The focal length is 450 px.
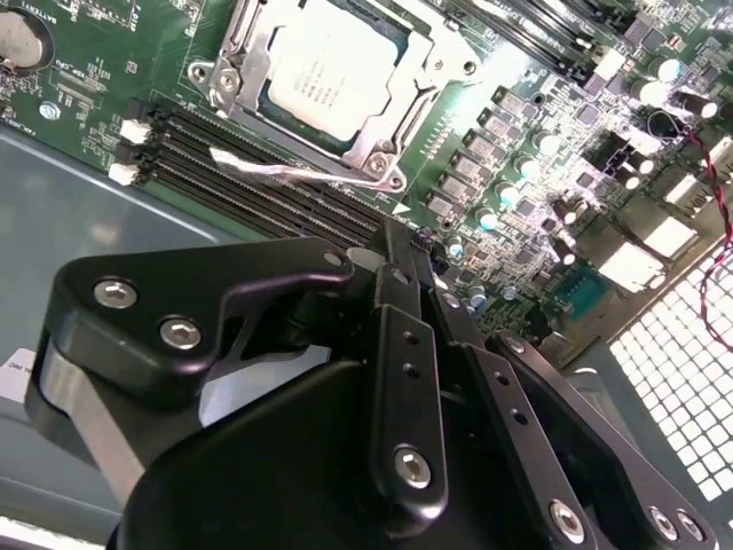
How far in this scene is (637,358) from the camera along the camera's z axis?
188mm

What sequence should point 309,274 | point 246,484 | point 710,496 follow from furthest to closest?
point 710,496 → point 309,274 → point 246,484

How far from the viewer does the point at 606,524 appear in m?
0.081

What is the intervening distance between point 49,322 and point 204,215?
6.07 inches

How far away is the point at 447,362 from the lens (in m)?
0.104

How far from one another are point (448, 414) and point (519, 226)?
0.149 meters

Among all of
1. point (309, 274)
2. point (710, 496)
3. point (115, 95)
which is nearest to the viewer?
point (309, 274)

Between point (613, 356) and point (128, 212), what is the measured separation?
228 millimetres

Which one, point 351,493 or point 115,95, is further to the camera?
point 115,95

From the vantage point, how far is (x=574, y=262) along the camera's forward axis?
225 millimetres

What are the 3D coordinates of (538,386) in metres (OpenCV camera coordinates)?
(0.041, 0.027, 0.105)

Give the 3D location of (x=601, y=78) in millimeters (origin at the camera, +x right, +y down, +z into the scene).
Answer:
(87, -71, 164)

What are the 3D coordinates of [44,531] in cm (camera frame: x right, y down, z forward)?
(-18.1, 14.6, 25.4)

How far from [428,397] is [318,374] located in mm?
20

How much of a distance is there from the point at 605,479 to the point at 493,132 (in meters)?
0.140

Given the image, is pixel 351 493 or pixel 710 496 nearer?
pixel 351 493

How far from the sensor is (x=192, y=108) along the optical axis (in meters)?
0.192

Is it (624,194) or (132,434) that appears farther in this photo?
(624,194)

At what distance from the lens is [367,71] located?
0.575 ft

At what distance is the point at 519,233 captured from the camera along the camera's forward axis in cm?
21.8

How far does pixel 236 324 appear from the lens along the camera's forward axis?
0.092m

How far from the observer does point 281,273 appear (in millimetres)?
96

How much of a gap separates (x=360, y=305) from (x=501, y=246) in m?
0.131
